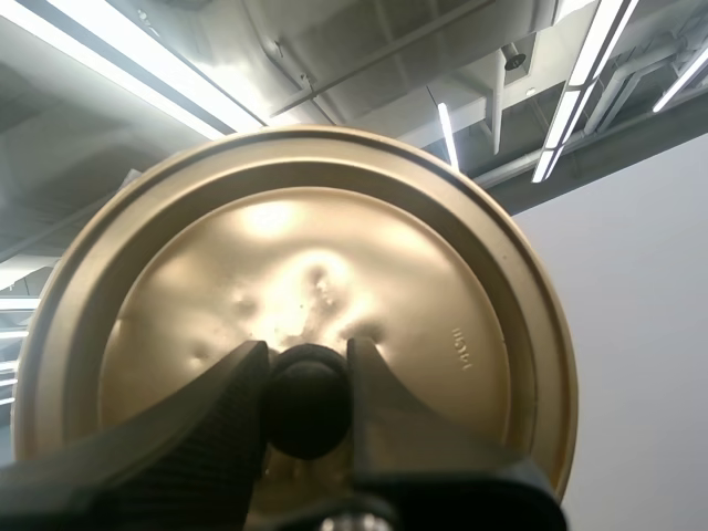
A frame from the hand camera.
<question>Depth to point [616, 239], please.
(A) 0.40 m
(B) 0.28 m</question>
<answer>A</answer>
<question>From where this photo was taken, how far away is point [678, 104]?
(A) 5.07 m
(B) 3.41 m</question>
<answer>B</answer>
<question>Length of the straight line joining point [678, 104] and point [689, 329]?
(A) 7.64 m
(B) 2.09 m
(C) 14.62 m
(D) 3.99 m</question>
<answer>D</answer>
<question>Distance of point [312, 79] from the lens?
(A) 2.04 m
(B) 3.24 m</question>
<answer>A</answer>
